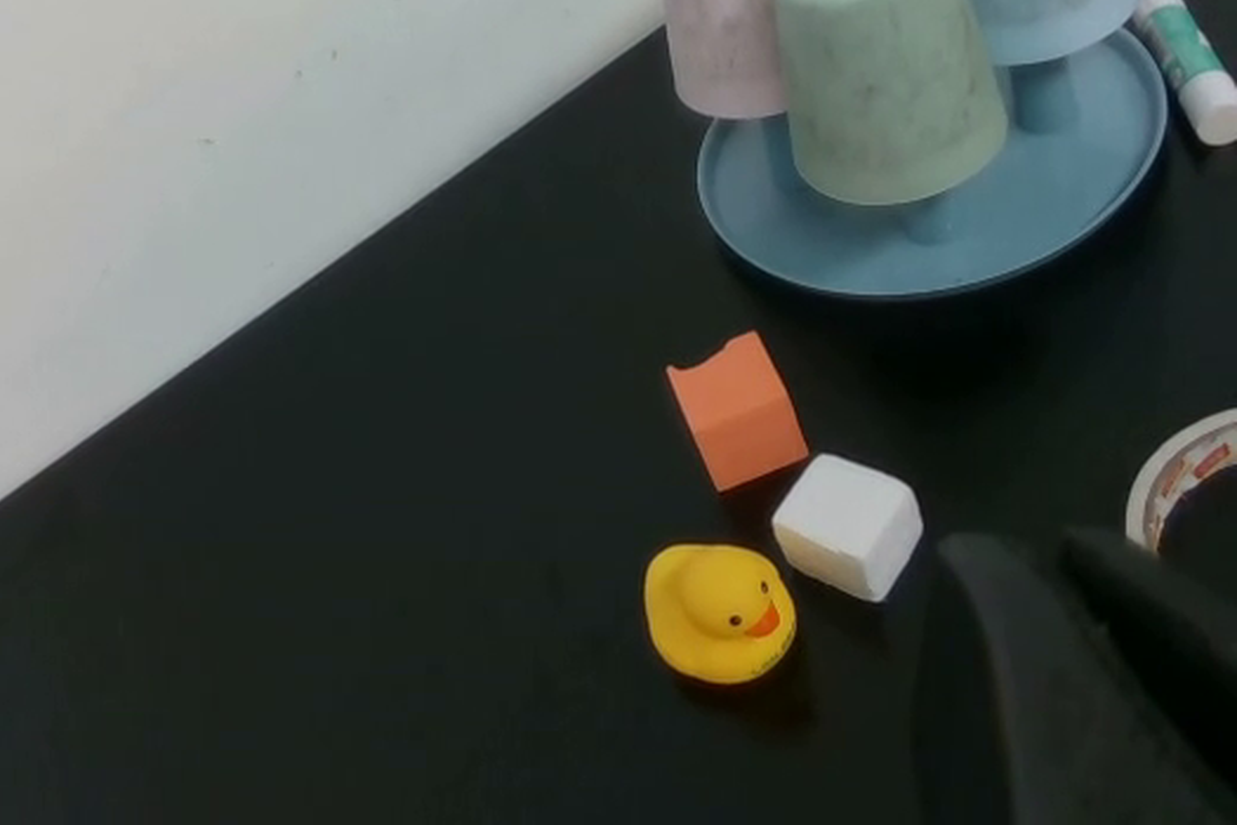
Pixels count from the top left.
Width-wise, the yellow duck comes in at 4.6 centimetres.
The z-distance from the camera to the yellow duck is 42.7 centimetres.
